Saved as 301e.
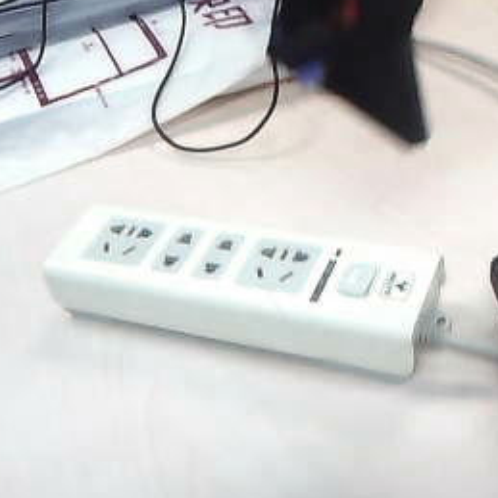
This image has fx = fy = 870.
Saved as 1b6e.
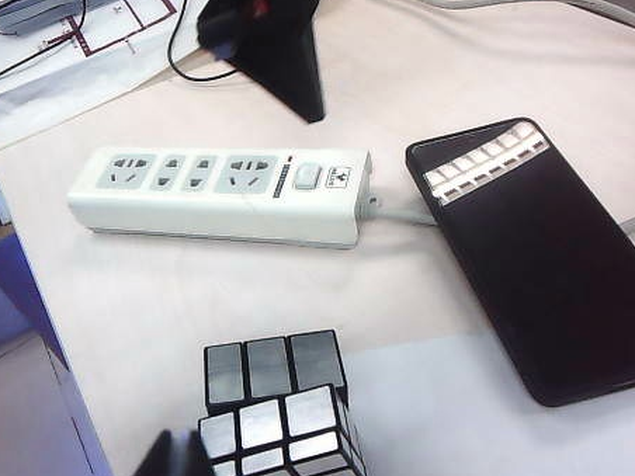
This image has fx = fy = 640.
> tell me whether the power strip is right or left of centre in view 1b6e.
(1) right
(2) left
2
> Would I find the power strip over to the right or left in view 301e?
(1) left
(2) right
2
